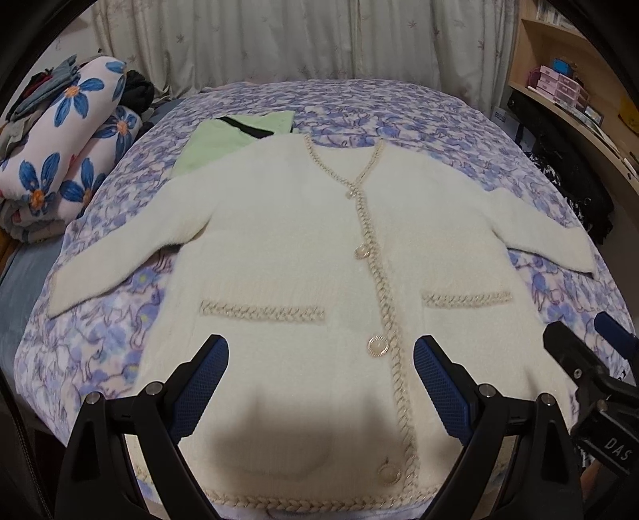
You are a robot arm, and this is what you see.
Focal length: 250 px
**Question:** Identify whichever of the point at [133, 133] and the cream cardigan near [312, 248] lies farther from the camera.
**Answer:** the point at [133, 133]

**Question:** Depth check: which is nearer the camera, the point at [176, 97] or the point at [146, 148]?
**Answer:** the point at [146, 148]

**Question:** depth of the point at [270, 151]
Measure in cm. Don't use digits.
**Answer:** forty-five centimetres

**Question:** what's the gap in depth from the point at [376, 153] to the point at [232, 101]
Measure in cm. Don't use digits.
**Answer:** thirty centimetres

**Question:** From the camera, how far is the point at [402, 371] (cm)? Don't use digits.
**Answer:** twenty-two centimetres

